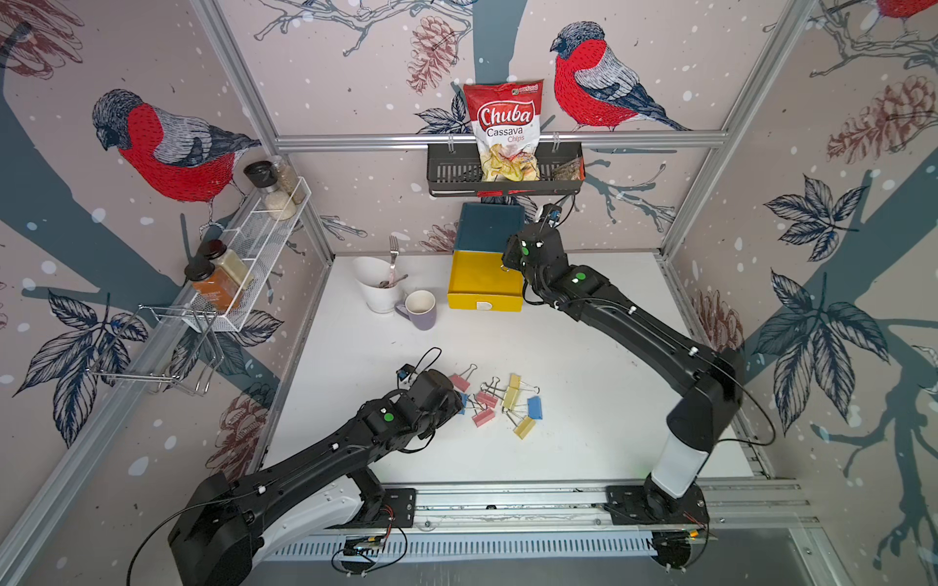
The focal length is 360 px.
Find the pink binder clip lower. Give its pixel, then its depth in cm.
(479, 418), 85.8 cm
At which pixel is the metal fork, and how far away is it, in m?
(394, 242), 1.040 m
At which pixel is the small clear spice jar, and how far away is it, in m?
(289, 182), 0.869 m
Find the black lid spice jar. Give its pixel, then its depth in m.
(279, 204), 0.842 m
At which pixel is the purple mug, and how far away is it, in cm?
(420, 305), 101.5 cm
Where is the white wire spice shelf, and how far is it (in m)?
(263, 224), 0.865 m
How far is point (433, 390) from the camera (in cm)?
61.1
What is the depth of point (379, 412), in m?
0.58
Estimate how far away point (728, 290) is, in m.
0.97
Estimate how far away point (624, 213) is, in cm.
118.4
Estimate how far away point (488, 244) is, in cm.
94.4
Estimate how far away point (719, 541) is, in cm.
68.6
